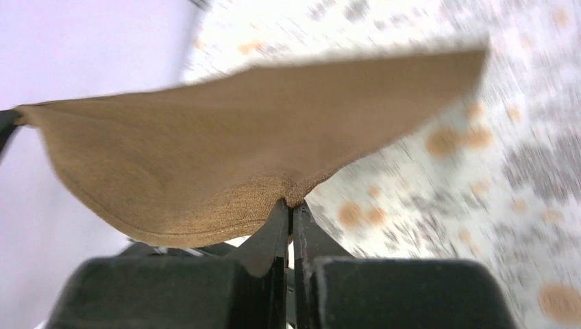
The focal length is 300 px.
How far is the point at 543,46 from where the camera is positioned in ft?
1.21

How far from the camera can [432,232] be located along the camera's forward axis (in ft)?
1.29

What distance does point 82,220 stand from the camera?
755 mm

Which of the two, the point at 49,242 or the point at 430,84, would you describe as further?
the point at 49,242

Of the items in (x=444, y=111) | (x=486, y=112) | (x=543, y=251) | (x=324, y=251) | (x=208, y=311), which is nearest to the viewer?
(x=208, y=311)

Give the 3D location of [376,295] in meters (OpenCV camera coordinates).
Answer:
(0.009, 0.013, 0.031)

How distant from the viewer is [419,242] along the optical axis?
15.72 inches

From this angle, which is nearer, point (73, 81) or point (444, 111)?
point (444, 111)

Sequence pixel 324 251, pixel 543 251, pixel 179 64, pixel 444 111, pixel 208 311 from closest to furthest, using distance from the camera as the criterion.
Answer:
1. pixel 208 311
2. pixel 324 251
3. pixel 543 251
4. pixel 444 111
5. pixel 179 64

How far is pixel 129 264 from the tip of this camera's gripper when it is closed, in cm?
11.7

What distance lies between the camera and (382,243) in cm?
42.9

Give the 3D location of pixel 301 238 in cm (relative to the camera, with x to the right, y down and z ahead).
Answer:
(0.3, 2.2, 9.3)

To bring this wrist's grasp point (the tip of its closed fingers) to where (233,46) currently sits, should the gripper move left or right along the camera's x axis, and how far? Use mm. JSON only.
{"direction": "left", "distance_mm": 155}

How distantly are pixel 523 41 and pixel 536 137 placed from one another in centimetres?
13.4

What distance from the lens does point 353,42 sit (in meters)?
0.55

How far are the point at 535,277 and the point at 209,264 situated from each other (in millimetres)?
415

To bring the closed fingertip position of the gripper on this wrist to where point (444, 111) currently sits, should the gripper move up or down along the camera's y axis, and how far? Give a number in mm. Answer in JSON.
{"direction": "up", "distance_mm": 99}

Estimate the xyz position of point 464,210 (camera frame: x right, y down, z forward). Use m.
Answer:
(0.219, 0.055, 0.378)

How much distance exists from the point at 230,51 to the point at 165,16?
0.28 m

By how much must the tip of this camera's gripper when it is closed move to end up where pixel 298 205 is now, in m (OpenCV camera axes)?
(0.003, -0.002, -0.019)

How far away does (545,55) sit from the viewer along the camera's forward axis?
36.6cm

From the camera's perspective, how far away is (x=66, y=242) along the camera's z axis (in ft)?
2.40

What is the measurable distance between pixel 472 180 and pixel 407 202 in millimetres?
87

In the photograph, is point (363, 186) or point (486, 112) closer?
point (486, 112)

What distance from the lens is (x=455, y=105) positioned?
1.360 feet

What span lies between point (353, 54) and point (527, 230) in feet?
1.25
